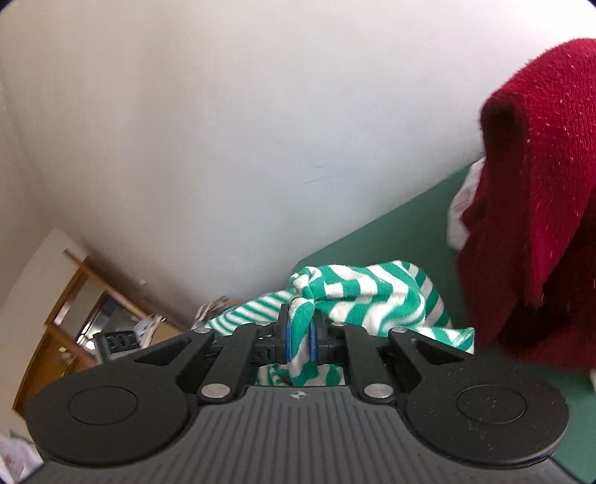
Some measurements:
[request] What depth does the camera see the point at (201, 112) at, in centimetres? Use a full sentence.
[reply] Relative to the camera, the point at (201, 112) sits at a depth of 49.7 centimetres.
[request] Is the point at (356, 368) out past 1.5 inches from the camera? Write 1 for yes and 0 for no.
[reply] 1
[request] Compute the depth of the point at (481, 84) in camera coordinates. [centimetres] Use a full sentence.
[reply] The point at (481, 84) lies at roughly 26.2 centimetres from the camera.
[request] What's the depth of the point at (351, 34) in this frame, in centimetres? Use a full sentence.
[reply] In camera coordinates, the point at (351, 34) has a depth of 28.5 centimetres.
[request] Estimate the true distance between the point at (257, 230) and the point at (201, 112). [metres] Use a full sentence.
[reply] The actual distance between the point at (257, 230) and the point at (201, 112) is close to 0.343 metres.
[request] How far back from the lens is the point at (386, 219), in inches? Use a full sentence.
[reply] Looking through the camera, the point at (386, 219) is about 19.9 inches away.
